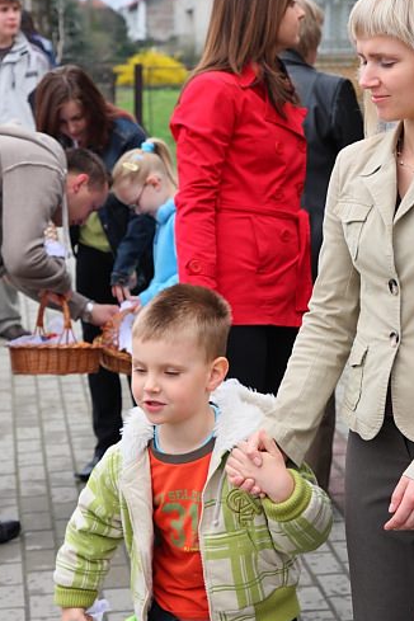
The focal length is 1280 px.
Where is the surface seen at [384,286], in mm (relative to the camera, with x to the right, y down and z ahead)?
(389, -53, 2802)

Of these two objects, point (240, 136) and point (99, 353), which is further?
point (99, 353)

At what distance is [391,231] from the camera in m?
2.76

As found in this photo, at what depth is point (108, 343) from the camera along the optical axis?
214 inches

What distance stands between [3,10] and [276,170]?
4.70 meters

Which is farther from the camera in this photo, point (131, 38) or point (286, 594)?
point (131, 38)

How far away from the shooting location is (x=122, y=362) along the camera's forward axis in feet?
17.4

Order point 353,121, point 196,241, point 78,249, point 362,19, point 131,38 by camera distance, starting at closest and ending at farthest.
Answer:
1. point 362,19
2. point 196,241
3. point 353,121
4. point 78,249
5. point 131,38

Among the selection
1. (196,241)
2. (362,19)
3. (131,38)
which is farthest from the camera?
(131,38)

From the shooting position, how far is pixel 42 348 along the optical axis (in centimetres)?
545

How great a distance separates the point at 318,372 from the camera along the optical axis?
305 cm

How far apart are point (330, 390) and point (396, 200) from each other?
531 millimetres

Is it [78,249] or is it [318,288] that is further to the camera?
[78,249]

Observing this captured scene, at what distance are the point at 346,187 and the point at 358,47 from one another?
33 centimetres

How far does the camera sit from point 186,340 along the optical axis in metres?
3.02

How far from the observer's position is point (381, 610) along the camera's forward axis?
2.95 m

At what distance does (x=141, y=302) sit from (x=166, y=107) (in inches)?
509

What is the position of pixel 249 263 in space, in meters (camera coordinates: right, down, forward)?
(0.15, -0.16, 4.42)

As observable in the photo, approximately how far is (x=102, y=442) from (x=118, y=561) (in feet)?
3.88

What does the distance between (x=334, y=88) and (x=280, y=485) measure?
2.65 metres

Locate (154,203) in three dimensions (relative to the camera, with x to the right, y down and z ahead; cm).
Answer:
(-22, -45, 545)

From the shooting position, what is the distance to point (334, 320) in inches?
120

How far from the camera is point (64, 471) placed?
6451mm
